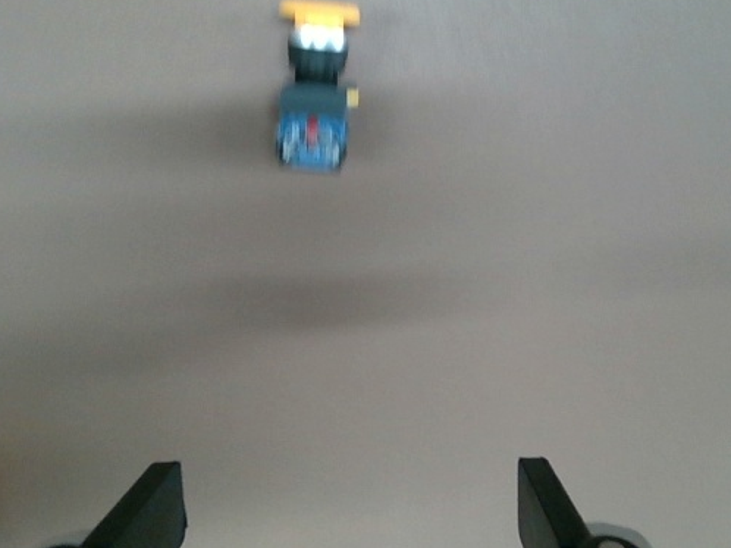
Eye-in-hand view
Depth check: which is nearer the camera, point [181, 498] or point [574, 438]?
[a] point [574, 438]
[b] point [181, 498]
[b] point [181, 498]
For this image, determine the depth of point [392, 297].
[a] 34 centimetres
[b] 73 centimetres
[a] 34 centimetres
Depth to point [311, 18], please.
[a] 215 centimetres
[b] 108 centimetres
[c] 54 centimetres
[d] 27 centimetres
[d] 27 centimetres
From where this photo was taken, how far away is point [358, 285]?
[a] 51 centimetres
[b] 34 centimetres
[b] 34 centimetres
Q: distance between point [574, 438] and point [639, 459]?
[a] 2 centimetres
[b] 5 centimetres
[b] 5 centimetres
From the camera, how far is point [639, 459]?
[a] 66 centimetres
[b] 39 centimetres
[b] 39 centimetres
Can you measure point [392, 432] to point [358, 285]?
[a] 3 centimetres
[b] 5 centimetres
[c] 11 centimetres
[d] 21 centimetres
[c] 11 centimetres
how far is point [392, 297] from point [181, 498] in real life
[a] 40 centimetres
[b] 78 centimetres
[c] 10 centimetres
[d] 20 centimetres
[d] 20 centimetres
